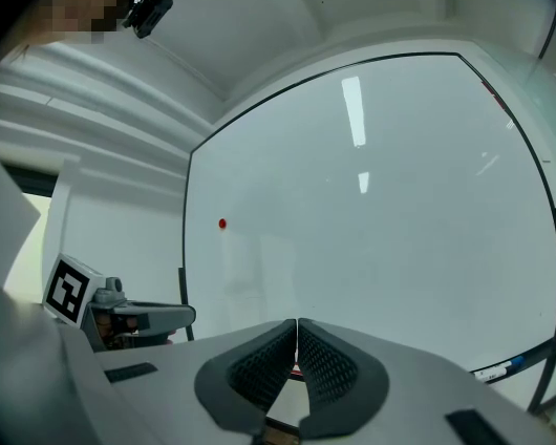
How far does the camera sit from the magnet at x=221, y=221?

Around 51.5 centimetres

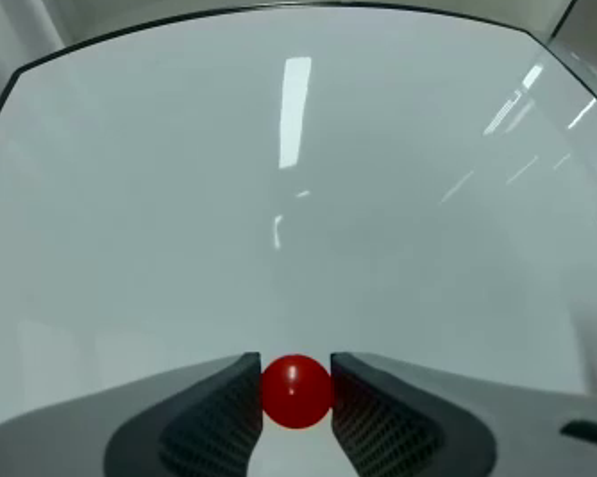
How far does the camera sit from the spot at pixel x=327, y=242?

Around 20.2 centimetres

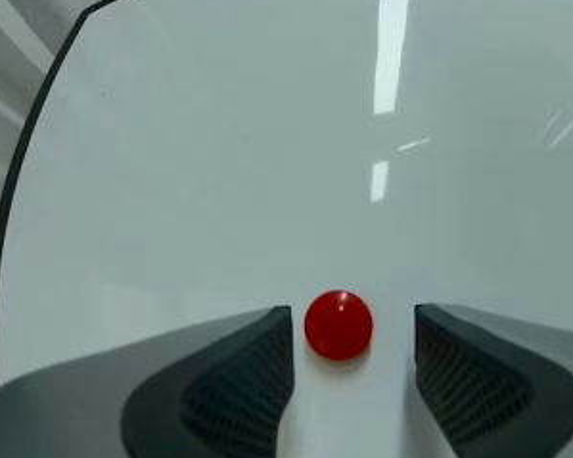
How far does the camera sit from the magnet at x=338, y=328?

Around 12.7 centimetres

